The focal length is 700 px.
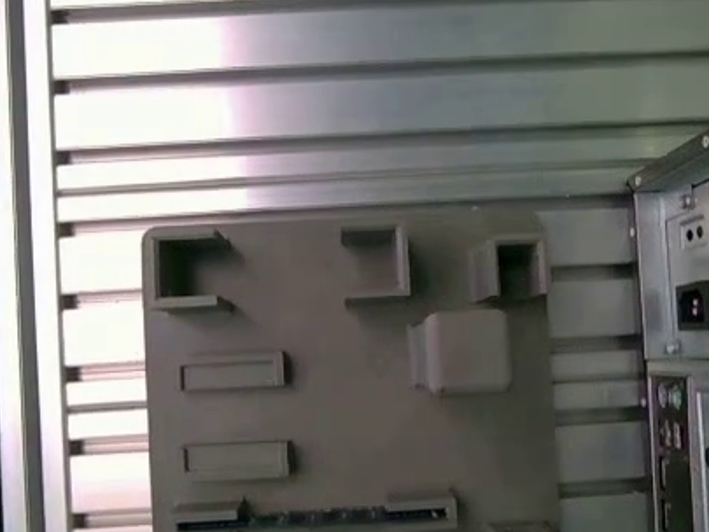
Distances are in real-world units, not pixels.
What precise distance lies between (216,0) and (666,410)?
0.328m

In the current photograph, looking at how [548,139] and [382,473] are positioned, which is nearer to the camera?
[382,473]

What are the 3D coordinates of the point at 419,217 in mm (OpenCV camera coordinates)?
(35, -25, 381)

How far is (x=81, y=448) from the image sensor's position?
36.9 centimetres

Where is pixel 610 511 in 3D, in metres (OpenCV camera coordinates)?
(0.140, 0.134, 0.367)

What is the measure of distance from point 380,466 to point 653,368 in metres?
0.154

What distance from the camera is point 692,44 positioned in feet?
1.320

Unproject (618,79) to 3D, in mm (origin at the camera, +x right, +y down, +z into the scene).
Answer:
(149, -104, 399)

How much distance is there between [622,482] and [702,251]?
0.133 meters

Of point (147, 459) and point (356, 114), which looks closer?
point (147, 459)

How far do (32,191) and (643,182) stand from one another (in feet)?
1.079

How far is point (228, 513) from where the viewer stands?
335 millimetres

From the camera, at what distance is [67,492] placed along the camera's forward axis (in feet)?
1.202

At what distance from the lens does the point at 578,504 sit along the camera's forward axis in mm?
367

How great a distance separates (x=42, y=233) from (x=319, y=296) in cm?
15.6

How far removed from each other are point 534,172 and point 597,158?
1.44 inches

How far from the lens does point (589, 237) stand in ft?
1.270

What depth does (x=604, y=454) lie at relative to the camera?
0.372m

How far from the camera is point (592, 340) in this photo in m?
0.381

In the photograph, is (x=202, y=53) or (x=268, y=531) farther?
(x=202, y=53)

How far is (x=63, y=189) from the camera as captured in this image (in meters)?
0.386
